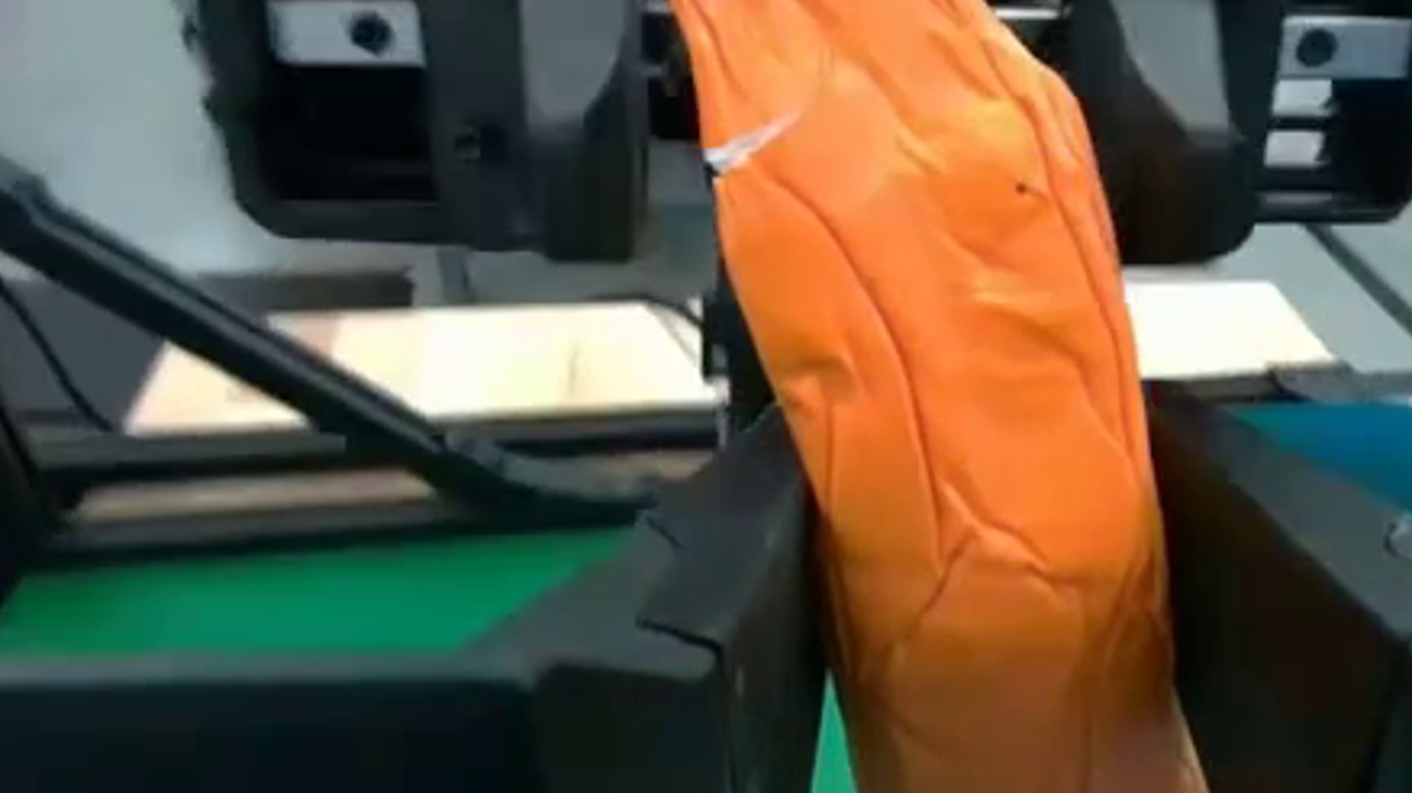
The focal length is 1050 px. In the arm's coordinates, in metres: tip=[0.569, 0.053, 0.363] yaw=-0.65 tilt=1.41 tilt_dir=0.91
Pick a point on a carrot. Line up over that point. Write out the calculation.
Carrot: at (933, 333)
Going straight down, the gripper lands at: (964, 441)
Gap right in the image ≈ -0.006 m
Gap up in the image ≈ -0.015 m (measured parallel to the ground, though from here the point appears above the landing spot)
Image right, in the arm's axes = (cos(yaw), sin(yaw)) = (cos(-0.65), sin(-0.65)) = (0.796, -0.605)
Image up, in the arm's axes = (-sin(yaw), cos(yaw)) = (0.605, 0.796)
Move = gap right · image right + gap up · image up = -0.006 · (0.796, -0.605) + (-0.015) · (0.605, 0.796) = (-0.014, -0.008) m
Goal = tip + move = (0.569, 0.053) + (-0.014, -0.008) = (0.555, 0.045) m
Length of the move = √((-0.014)² + (-0.008)²) = 0.016 m
Lined up before the move (within 0.02 m)? 0.016 < 0.02, so yes
